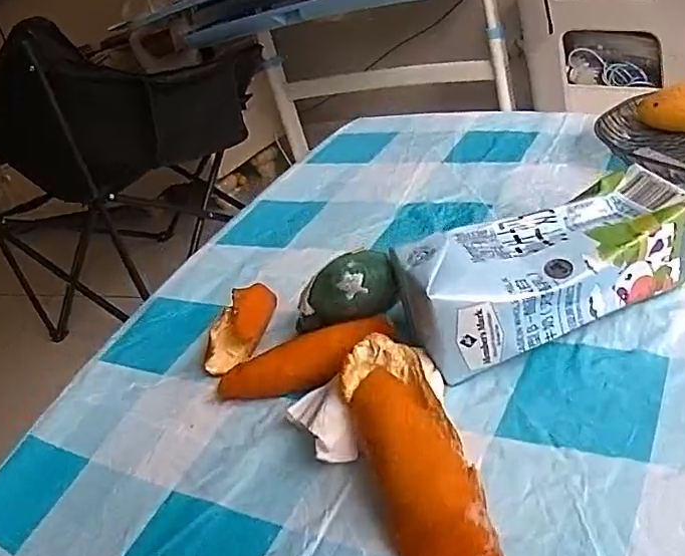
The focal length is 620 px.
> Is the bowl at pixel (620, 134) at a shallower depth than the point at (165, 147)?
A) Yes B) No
A
